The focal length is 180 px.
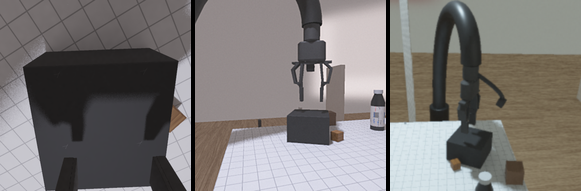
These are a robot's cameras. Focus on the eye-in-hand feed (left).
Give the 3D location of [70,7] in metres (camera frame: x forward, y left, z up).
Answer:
(0.188, 0.026, 0.090)

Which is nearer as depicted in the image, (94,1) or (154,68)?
(154,68)

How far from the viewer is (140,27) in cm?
19.7

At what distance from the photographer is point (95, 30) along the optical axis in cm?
19.7

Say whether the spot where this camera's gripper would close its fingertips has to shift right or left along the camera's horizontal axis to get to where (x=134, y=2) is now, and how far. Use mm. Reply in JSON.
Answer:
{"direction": "right", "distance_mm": 27}

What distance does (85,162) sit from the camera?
0.17m

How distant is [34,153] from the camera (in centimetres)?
25.4

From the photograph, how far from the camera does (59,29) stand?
19.6 centimetres

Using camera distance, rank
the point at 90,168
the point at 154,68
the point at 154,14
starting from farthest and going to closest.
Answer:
the point at 154,14 → the point at 90,168 → the point at 154,68

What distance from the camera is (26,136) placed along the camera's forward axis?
0.801ft

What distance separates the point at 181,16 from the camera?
0.19 m

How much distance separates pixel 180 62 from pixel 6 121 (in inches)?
8.81

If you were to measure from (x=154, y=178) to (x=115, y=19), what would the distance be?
0.503ft

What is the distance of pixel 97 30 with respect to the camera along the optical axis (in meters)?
0.20

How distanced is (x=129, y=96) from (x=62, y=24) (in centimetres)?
11.0

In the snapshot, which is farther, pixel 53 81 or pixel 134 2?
pixel 134 2

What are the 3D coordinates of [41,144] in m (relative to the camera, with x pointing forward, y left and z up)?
(0.159, 0.047, -0.042)

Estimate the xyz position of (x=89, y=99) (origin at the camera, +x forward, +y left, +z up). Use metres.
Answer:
(0.144, 0.004, -0.003)

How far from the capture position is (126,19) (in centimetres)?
19.3

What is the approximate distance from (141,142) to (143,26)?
0.12 metres

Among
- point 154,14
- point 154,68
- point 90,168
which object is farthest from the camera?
point 154,14

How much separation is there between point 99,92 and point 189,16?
135 millimetres

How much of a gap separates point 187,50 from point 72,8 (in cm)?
13.3

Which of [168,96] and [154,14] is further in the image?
[154,14]

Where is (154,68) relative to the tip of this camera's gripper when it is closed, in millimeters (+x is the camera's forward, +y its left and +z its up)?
(10, -31, 71)

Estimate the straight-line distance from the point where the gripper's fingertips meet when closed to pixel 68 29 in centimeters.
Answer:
14.6
